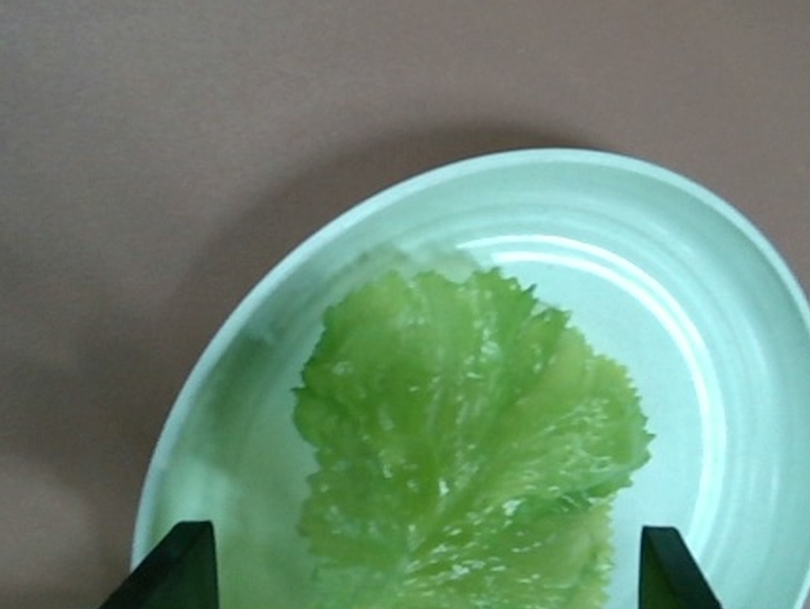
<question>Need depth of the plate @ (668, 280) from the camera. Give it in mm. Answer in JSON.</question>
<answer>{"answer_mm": 203}</answer>
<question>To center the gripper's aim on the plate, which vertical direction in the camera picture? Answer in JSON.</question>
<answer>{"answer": "up"}</answer>
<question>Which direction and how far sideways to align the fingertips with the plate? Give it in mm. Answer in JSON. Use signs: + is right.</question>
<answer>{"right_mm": 64}</answer>
